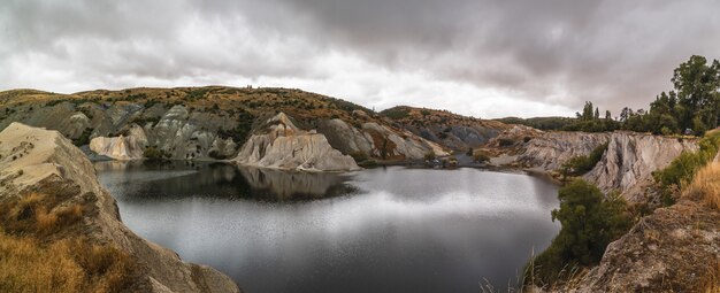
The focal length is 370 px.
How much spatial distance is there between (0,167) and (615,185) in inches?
2801

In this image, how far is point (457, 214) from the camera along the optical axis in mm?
49156

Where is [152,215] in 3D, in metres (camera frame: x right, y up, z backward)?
(-24.90, -8.28, -44.19)

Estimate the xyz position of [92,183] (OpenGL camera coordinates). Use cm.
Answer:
(-1443, -199, -1988)

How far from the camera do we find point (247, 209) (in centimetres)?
4938

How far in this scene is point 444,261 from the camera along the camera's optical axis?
102ft

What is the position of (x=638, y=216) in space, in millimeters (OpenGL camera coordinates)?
(20799, -5232, -27469)

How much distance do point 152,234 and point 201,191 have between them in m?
27.2

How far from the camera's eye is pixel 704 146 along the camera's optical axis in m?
28.8

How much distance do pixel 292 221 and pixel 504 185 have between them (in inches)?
2028

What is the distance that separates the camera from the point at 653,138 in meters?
52.5

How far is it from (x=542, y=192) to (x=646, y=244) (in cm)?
6903

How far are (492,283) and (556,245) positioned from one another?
5.76m

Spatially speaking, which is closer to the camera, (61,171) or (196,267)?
(61,171)

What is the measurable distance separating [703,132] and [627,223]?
38186 mm

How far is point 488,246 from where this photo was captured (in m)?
35.2

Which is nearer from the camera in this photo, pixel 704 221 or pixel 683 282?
pixel 683 282

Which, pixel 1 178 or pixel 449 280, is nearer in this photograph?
pixel 1 178

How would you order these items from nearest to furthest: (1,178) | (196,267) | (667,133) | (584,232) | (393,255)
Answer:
(1,178), (196,267), (584,232), (393,255), (667,133)

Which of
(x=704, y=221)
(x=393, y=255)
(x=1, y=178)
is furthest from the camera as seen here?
(x=393, y=255)

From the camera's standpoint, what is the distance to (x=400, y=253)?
32.7 meters

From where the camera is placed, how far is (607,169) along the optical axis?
213 feet

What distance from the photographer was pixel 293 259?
30.6 meters
